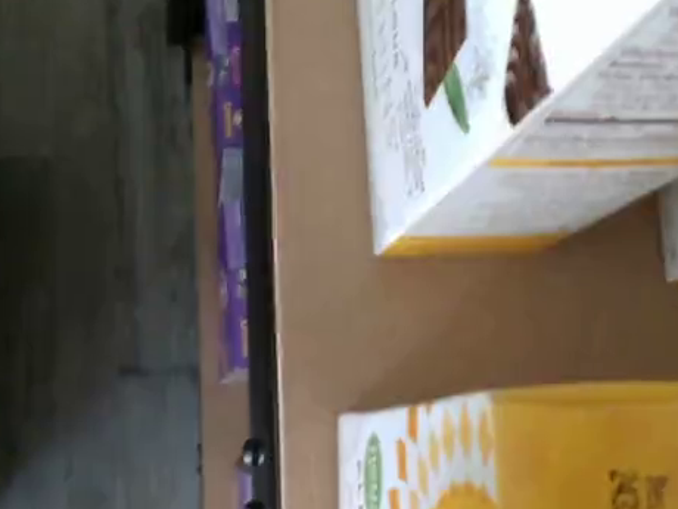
How far does the camera sit from the point at (509, 68)? A rough figure will do. Spell it out. Sixteen centimetres
How far away from the viewer does the point at (554, 226) sit? A rough figure will do. Spell it out. Twenty-four centimetres
how far away is the point at (602, 108) from the camera in this shot
A rough figure will do. Spell it out. Fifteen centimetres
What is the depth value of the point at (111, 226)? A rough figure will do. Spell it out. Ninety-seven centimetres
Distance of the point at (268, 5) from the lens? A rough figure will do. Spell it out. Twenty-eight centimetres
depth from camera for the point at (130, 183)
A rough figure will do. Spell it out. Ninety-nine centimetres
How much distance separates the camera from the point at (493, 165)? A rough figure will do. Spell it out. Eighteen centimetres
